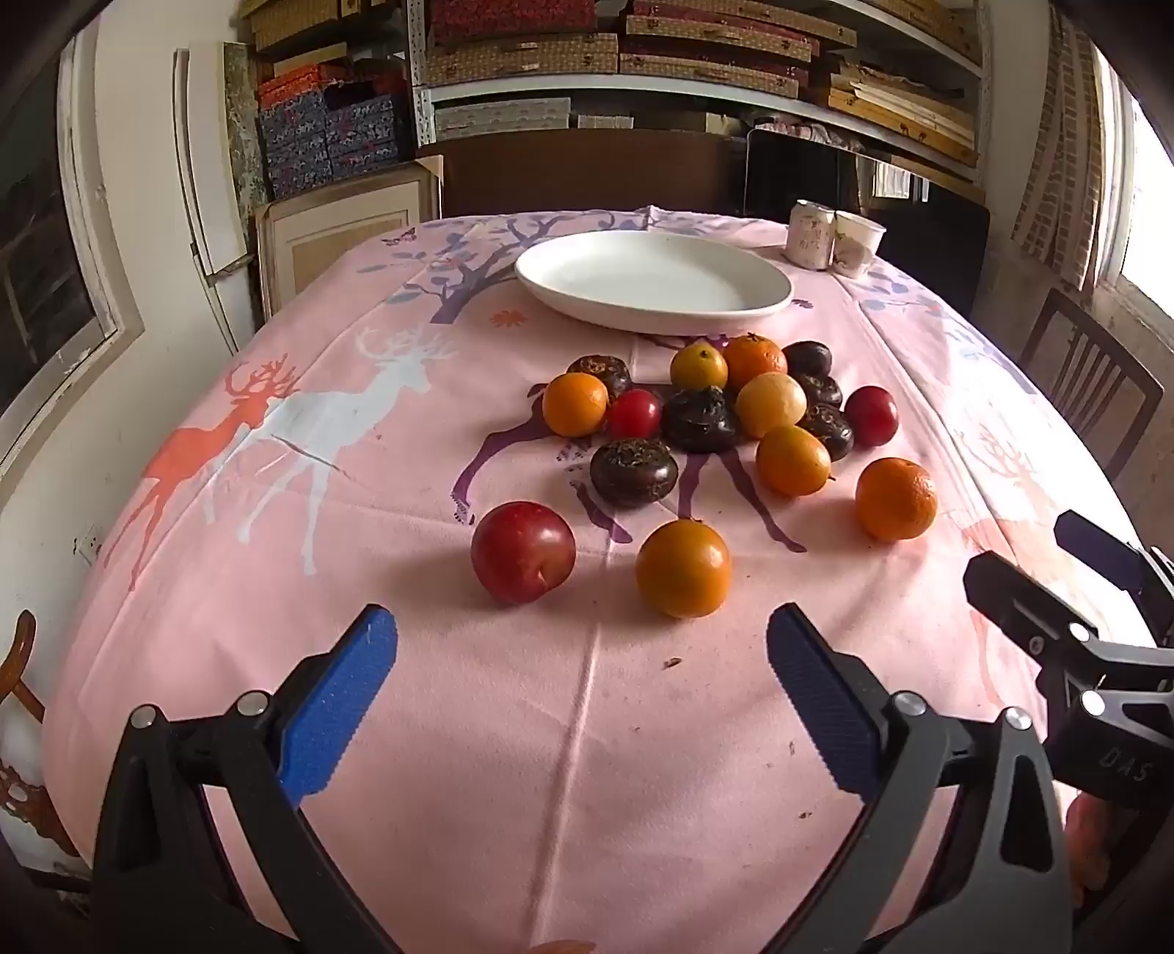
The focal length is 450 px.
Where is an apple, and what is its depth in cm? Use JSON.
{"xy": [523, 548], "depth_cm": 16.2}
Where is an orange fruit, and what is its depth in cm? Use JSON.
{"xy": [894, 492], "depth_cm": 17.8}
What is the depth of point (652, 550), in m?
0.167
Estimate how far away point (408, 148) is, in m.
1.026
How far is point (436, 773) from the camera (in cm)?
12.9
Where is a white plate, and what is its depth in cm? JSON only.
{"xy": [654, 282], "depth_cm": 41.5}
